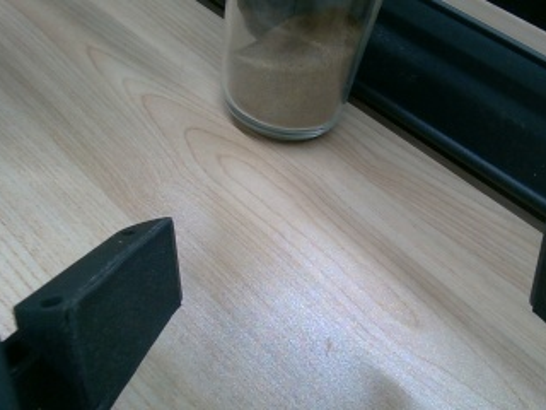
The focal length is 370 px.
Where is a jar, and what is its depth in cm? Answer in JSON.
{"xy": [296, 40], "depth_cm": 13.8}
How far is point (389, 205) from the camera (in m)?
0.167
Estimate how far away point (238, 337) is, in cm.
11.1
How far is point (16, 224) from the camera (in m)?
0.116
